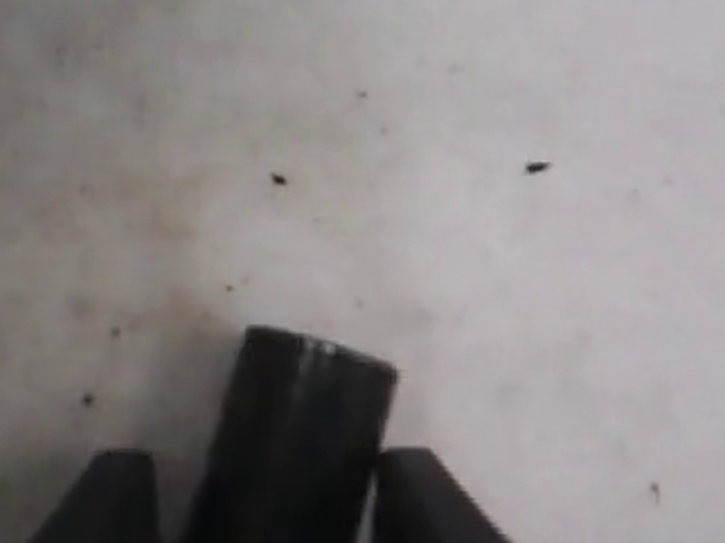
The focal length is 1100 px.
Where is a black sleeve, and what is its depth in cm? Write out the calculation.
Position in the image: (287, 528)
Edge pixels: (201, 483), (356, 530)
Span in pixels = sqrt((356 - 201)^2 + (530 - 483)^2) = 162 px
True span: about 1.7 cm
Distance from the camera = focal length * true span / span in pixels = 1100 * 1.7 / 162 = 11.5 cm
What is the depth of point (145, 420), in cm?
12.4
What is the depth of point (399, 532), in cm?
10.3
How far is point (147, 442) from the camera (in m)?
0.124
